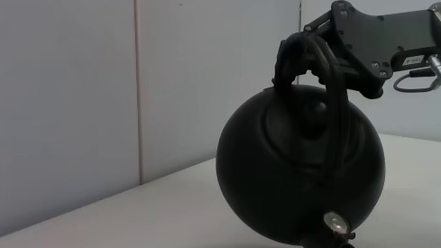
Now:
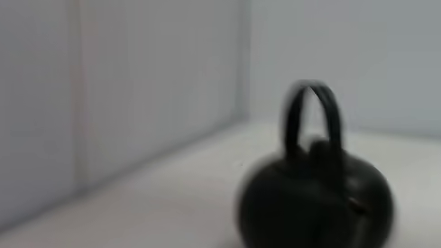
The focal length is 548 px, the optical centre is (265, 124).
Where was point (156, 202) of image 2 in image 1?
[203, 188]
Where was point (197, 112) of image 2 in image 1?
hidden
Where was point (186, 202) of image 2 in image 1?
hidden
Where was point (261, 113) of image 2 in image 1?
hidden
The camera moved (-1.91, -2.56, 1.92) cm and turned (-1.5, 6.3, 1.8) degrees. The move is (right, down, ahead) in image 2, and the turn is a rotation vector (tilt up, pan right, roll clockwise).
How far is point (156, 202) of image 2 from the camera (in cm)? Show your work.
In image 1: (203, 188)
Lens distortion: small
Without the rotation = (203, 188) rotated by (1.5, -6.3, -1.8) degrees = (143, 177)
Parallax in y = 177 - 202 = -25 px
Pixels from centre = 177 - 124 = 53 px
Depth = (focal length * move down - pixels from centre * move ahead) / parallax = (548 * (-2.56) - 53 * 1.92) / (-25) = (-1402.88 - 101.76) / (-25) = -1504.64 / (-25) = 60.2 cm
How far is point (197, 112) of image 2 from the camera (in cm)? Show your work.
In image 1: hidden, so can't triangulate
Depth by eye ~ 84.6 cm
